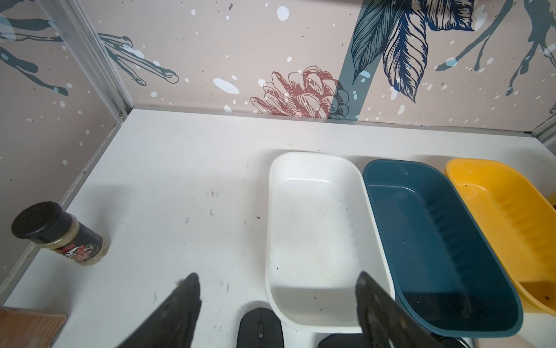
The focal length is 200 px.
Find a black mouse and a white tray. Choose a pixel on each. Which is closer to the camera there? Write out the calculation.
Black mouse: pixel (259, 334), depth ≈ 23.7 cm
White tray: pixel (323, 238), depth ≈ 33.3 cm
Comparison: 23.7 < 33.3
Closer to the camera: black mouse
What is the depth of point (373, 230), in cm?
29.1
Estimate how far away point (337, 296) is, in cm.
28.5
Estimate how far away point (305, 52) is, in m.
0.440
